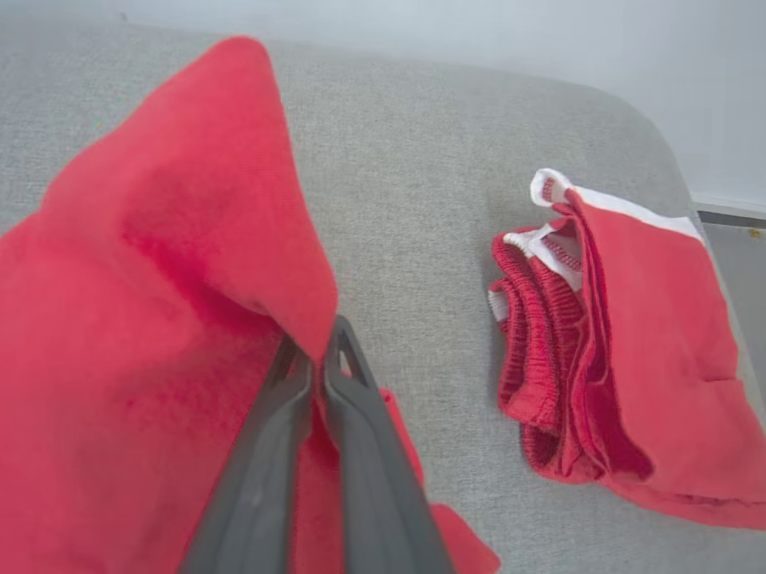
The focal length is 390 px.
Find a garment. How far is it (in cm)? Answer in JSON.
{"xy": [621, 389], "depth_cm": 15.4}
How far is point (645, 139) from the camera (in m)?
0.307
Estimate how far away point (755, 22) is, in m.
0.364
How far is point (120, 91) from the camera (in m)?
0.225
